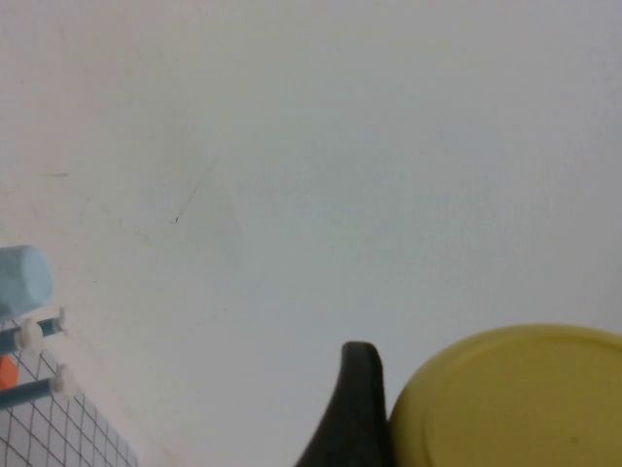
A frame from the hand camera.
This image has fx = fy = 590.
From the camera's viewpoint, the farther of the surface at (595, 24) and the surface at (155, 320) is the surface at (155, 320).
From the viewpoint of this photo, the surface at (147, 337) is 890 millimeters away.
The segment joining the surface at (388, 440) and the surface at (82, 357) has a length of 907 millimeters.
The distance of the surface at (237, 253) from the surface at (155, 320) is about 174 millimeters.
The surface at (147, 337) lies at a distance from the surface at (595, 24) of about 717 millimeters.
Between the surface at (593, 257) and the surface at (388, 440), the nearer to the camera turns out to be the surface at (388, 440).
